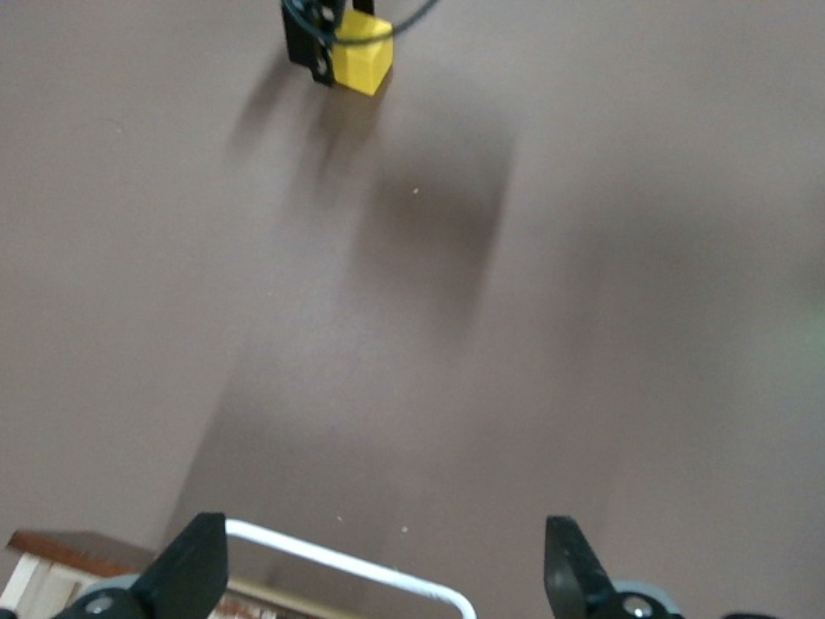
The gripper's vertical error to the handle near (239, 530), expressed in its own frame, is 12.0 cm down.
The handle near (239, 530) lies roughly 33.3 cm from the fingertips.
